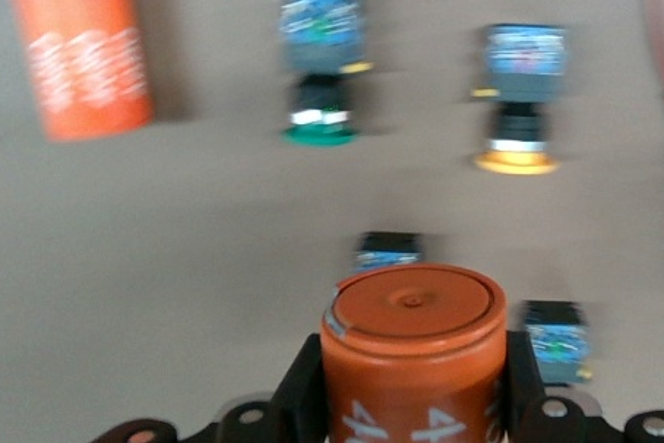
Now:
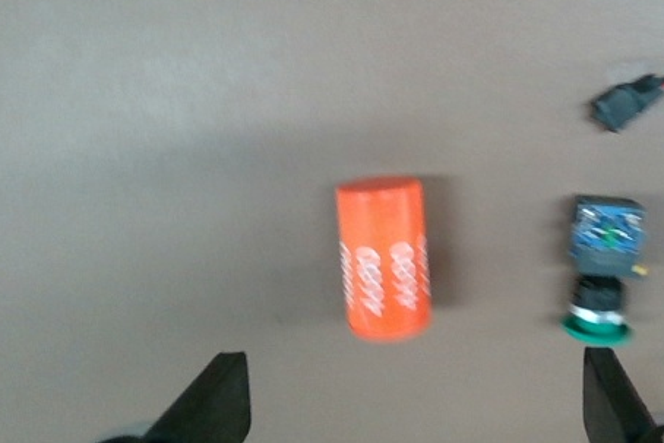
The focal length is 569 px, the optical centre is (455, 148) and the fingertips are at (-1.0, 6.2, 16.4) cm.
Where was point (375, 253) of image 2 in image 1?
[57, 42]
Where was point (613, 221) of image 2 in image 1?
[326, 10]
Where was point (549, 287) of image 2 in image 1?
[281, 96]
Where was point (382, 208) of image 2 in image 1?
out of view
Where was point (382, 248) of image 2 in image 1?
[66, 37]
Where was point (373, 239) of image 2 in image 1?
[55, 27]
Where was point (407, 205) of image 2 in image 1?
out of view
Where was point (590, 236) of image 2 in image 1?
[299, 26]
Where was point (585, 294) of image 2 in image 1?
[304, 97]
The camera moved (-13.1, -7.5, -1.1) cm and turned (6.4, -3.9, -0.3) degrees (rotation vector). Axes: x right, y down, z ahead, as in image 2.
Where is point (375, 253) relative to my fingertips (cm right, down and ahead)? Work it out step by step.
In image 1: (57, 42)
Lens distortion: small
Corrected for the turn = (57, 42) rotated by (-6.4, 3.9, 0.3) degrees = (118, 108)
Shift in x = 118 - 375 = -257 px
Pixels from centre = 118 - 455 = -337 px
Depth = (focal length * move right - pixels from centre * move ahead) / shift = (569 * (-13.1) - (-337) * (-1.1)) / (-257) = (-7453.9 - 370.7) / (-257) = -7824.6 / (-257) = 30.4 cm
Right of the camera = (x - centre x) * depth / focal length = (375 - 455) * 30.4 / 569 = -4.3 cm
Down from the camera = (y - centre y) * depth / focal length = (253 - 148) * 30.4 / 569 = 5.6 cm
From the fingertips = (right, down, depth) - fingertips = (-4.3, 5.6, 30.4) - (-1.0, 6.2, 16.4) = (-3.3, -0.6, 14.0) cm
Is that point where the fingertips would close? no
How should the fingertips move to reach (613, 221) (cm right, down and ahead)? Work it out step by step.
In image 1: (326, 10)
Lens distortion: small
Corrected for the turn = (326, 10) rotated by (-6.4, 3.9, 0.3) degrees = (369, 77)
Shift in x = 369 - 613 = -244 px
Pixels from centre = 369 - 455 = -86 px
Depth = (focal length * move right - pixels from centre * move ahead) / shift = (569 * (-13.1) - (-86) * (-1.1)) / (-244) = (-7453.9 - 94.6) / (-244) = -7548.5 / (-244) = 30.9 cm
Right of the camera = (x - centre x) * depth / focal length = (613 - 455) * 30.9 / 569 = 8.6 cm
Down from the camera = (y - centre y) * depth / focal length = (221 - 148) * 30.9 / 569 = 4.0 cm
From the fingertips = (right, down, depth) - fingertips = (8.6, 4.0, 30.9) - (-1.0, 6.2, 16.4) = (9.6, -2.2, 14.5) cm
Is that point where the fingertips would close? no
